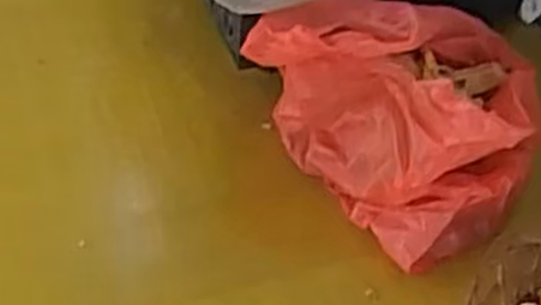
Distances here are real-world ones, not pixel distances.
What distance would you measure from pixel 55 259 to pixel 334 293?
196 millimetres

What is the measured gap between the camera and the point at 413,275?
25.77 inches

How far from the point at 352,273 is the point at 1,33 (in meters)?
0.36

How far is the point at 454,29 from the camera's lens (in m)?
0.72

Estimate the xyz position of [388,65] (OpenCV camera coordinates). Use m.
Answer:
(0.080, -0.059, 0.637)

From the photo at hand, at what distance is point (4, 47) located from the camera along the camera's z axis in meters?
0.78

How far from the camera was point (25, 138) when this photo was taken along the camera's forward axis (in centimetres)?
71.4

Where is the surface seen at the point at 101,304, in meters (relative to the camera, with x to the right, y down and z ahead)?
(-0.116, 0.104, 0.640)

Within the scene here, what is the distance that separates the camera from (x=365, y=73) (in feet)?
2.09

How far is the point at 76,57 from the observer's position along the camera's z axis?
77.5 centimetres

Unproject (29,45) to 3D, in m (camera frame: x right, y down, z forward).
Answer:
(-0.198, -0.088, 0.775)

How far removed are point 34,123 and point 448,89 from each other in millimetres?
318

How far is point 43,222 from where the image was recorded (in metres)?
0.67

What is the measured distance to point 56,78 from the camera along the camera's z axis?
29.73 inches

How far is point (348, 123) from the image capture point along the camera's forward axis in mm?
668

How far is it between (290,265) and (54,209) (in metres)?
0.17

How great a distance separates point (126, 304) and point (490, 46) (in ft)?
1.12

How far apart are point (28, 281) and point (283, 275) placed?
0.18 m
